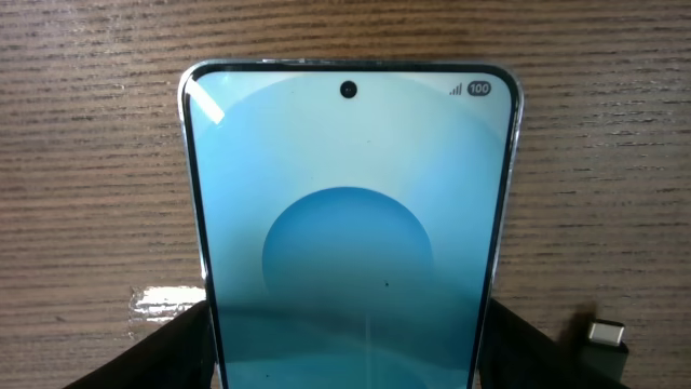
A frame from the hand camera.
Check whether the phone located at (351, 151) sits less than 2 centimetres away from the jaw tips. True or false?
false
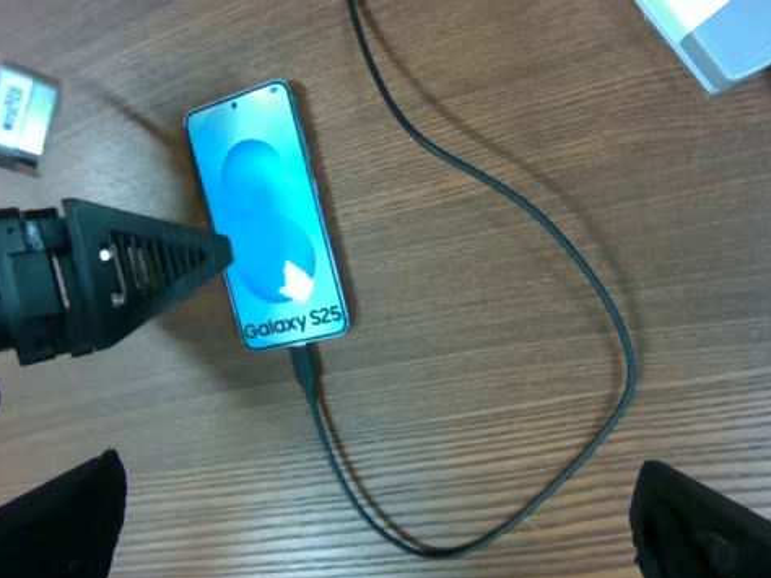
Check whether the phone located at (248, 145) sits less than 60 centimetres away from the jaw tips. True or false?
true
